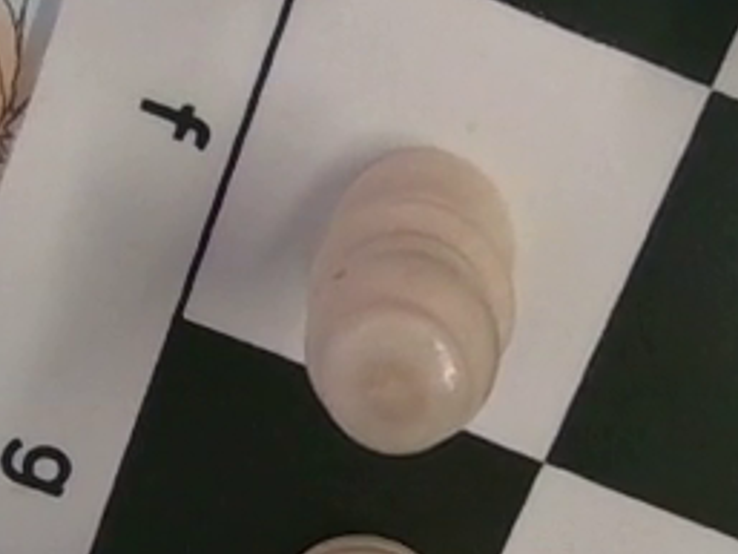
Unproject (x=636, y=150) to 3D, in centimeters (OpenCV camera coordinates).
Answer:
(2.3, -1.1, 11.0)

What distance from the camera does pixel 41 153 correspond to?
0.114 metres

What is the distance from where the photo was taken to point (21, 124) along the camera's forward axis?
0.116m

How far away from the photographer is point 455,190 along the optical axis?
4.12 inches

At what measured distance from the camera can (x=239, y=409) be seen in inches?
4.67

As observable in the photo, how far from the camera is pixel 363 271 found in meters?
0.078

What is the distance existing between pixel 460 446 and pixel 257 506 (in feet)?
0.068

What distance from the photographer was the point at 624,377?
0.115m

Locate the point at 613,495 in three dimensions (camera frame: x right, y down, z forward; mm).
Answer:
(23, 21, 118)

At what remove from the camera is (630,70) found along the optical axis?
0.357 ft

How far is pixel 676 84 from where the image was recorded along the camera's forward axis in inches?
4.28

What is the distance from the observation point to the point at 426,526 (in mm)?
120

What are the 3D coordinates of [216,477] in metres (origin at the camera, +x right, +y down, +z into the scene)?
(-0.015, 0.020, 0.120)

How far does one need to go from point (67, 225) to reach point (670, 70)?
5.6 centimetres

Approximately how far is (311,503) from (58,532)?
0.026 meters

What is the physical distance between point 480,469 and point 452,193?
0.029 m
